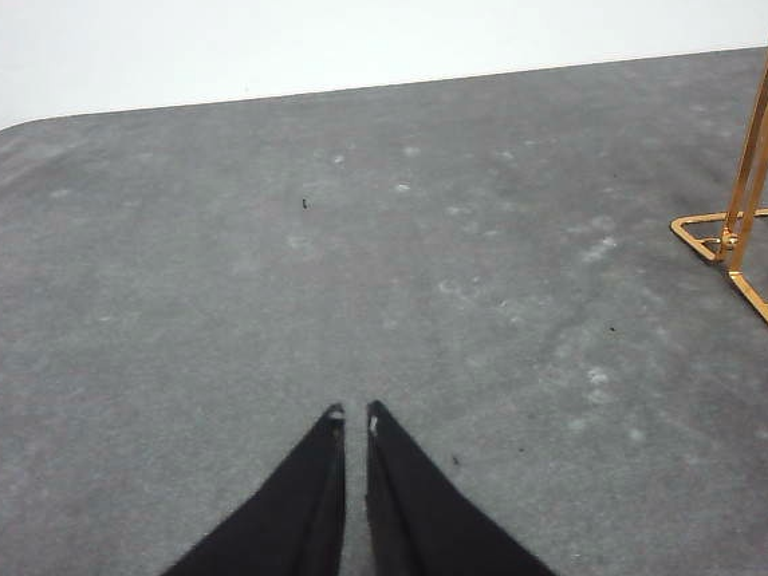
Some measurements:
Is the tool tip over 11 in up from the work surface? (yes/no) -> no
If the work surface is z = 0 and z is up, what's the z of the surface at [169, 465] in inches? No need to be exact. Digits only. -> 0
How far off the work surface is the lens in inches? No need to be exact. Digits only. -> 8
